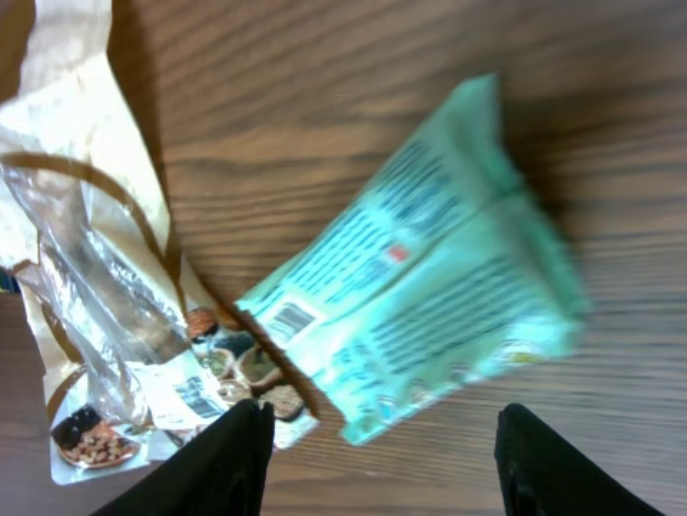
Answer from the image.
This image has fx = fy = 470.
left-right and up-down from the tool axis to the snack bag @ <425, 300>	1.2 cm to the right and 0.3 cm up
depth at the snack bag @ <425, 300>	13.6 cm
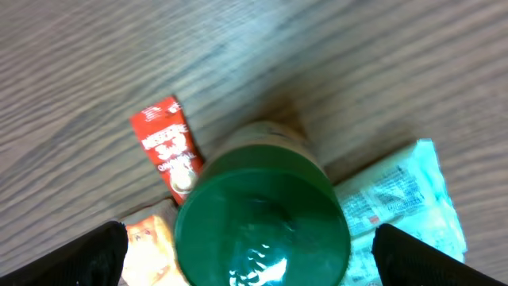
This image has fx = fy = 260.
left-right and up-down from the tool axis to the green lid	0.4 cm to the right and 0.7 cm up
depth at the green lid	8.7 cm
